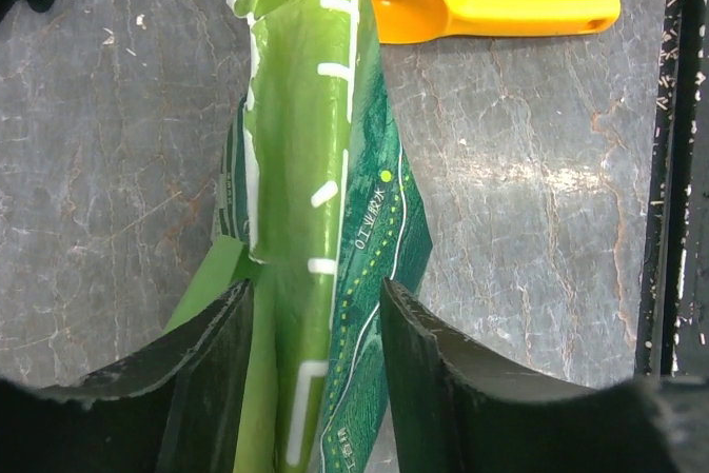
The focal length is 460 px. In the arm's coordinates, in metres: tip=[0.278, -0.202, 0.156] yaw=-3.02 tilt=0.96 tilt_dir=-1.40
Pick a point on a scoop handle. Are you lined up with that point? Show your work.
Scoop handle: at (493, 11)
Spot straight below the gripper: (316, 290)
Gap right in the picture ~ 0.097 m
Gap up in the picture ~ 0.160 m
Picture right, in the arm's axes = (cos(yaw), sin(yaw)) = (cos(-3.02), sin(-3.02)) = (-0.993, -0.121)
Picture up, in the arm's axes = (-sin(yaw), cos(yaw)) = (0.121, -0.993)
Move = gap right * picture right + gap up * picture up = 0.097 * (-0.993, -0.121) + 0.160 * (0.121, -0.993) = (-0.077, -0.171) m
New position = tip + move = (0.278, -0.202) + (-0.077, -0.171) = (0.201, -0.373) m
Distance to move = sqrt((-0.077)**2 + (-0.171)**2) = 0.188 m
Lined up (within 0.02 m)? 0.188 >= 0.02, so no
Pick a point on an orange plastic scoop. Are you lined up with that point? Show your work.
Orange plastic scoop: at (428, 11)
Spot straight below the gripper: (316, 290)
Gap right in the picture ~ 0.058 m
Gap up in the picture ~ 0.159 m
Picture right, in the arm's axes = (cos(yaw), sin(yaw)) = (cos(-3.02), sin(-3.02)) = (-0.993, -0.121)
Picture up, in the arm's axes = (-sin(yaw), cos(yaw)) = (0.121, -0.993)
Move = gap right * picture right + gap up * picture up = 0.058 * (-0.993, -0.121) + 0.159 * (0.121, -0.993) = (-0.038, -0.165) m
New position = tip + move = (0.278, -0.202) + (-0.038, -0.165) = (0.240, -0.367) m
Distance to move = sqrt((-0.038)**2 + (-0.165)**2) = 0.169 m
Lined up (within 0.02 m)? 0.169 >= 0.02, so no
